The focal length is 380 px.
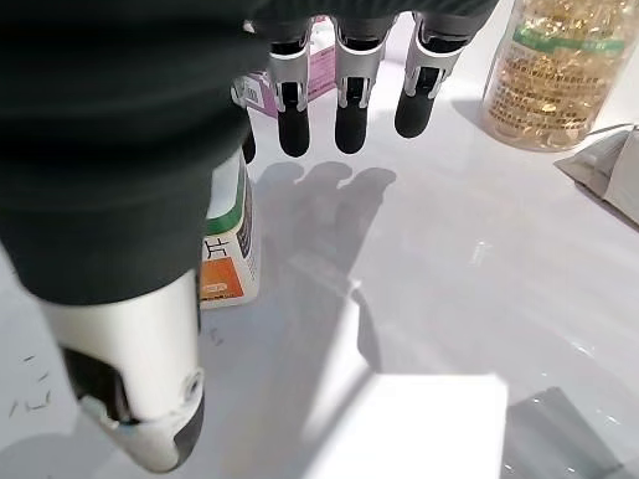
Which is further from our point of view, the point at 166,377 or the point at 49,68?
the point at 166,377

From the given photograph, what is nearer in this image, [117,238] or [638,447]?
[117,238]

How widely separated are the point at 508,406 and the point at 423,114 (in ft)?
0.284

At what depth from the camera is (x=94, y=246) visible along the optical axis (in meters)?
0.041

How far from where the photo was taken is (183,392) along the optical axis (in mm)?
59

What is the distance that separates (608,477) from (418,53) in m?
0.115

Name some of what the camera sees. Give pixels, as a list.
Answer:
- small white medicine bottle (227, 240)

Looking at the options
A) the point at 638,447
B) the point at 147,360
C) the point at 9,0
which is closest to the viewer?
the point at 9,0

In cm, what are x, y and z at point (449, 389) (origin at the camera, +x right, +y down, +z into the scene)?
(3.8, 4.3, 11.0)

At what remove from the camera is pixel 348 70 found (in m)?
0.102

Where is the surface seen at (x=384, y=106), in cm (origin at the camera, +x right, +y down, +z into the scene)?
(3.4, -7.0, 19.7)

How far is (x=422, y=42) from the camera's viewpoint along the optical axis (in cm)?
9.0

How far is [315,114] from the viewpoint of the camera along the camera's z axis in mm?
200

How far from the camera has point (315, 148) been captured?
0.599 feet

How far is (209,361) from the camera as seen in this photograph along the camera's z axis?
0.405 ft

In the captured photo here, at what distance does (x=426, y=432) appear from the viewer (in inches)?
4.10

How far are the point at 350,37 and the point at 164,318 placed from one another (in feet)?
0.256
